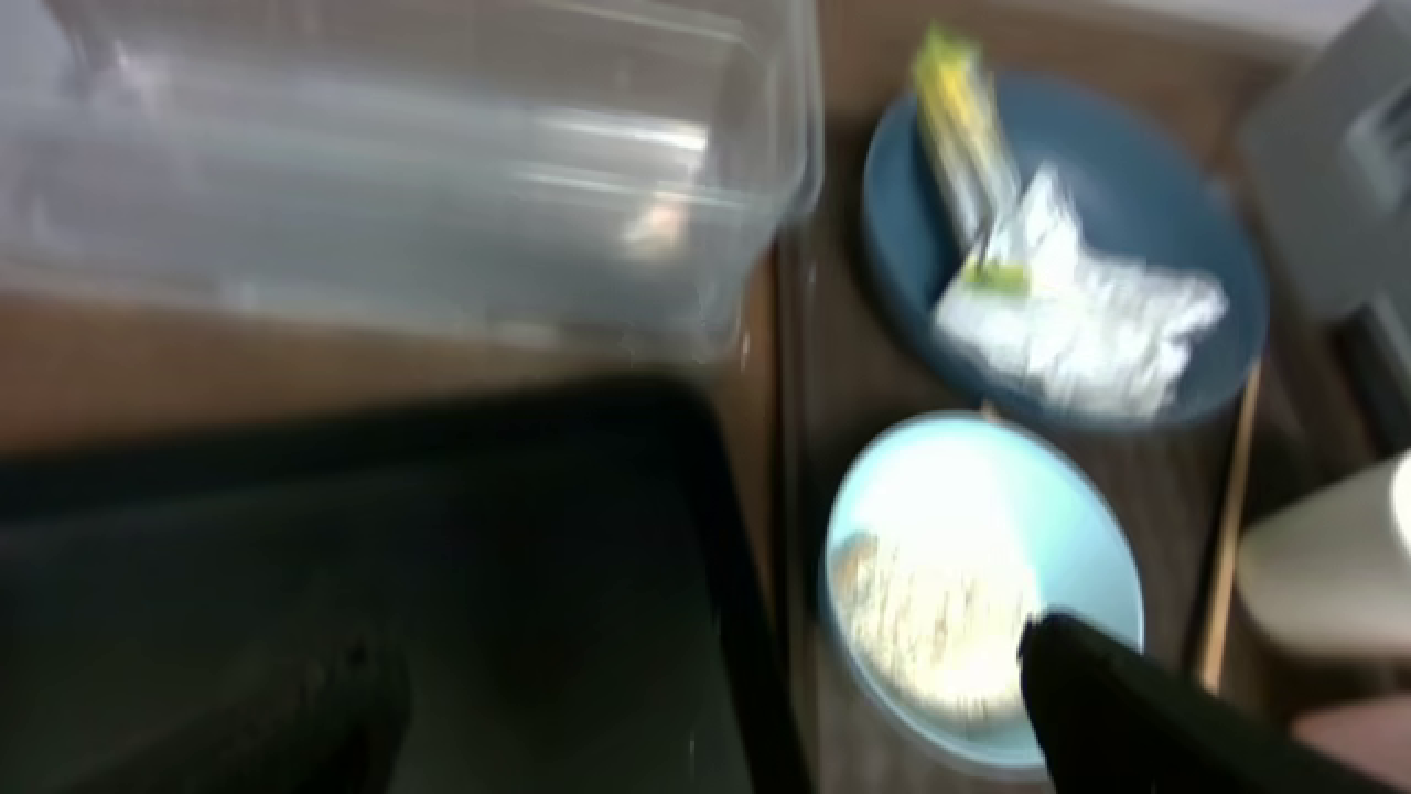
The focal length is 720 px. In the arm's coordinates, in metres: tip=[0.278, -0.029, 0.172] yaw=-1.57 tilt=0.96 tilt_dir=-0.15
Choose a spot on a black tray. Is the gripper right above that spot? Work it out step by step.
Black tray: at (508, 532)
Where the gripper would land: (598, 729)
Error right in the picture ≈ -0.040 m
Error up in the picture ≈ 0.067 m
Picture right, in the arm's axes = (cos(yaw), sin(yaw)) = (cos(-1.57), sin(-1.57)) = (0.001, -1.000)
Picture up, in the arm's axes = (-sin(yaw), cos(yaw)) = (1.000, 0.001)
Move = error right · picture right + error up · picture up = -0.040 · (0.001, -1.000) + 0.067 · (1.000, 0.001) = (0.067, 0.040) m
New position = tip + move = (0.278, -0.029) + (0.067, 0.040) = (0.345, 0.011) m
Distance to move = √(0.067² + 0.040²) = 0.078 m
Lined up (within 0.02 m)? 0.078 ≥ 0.02, so no
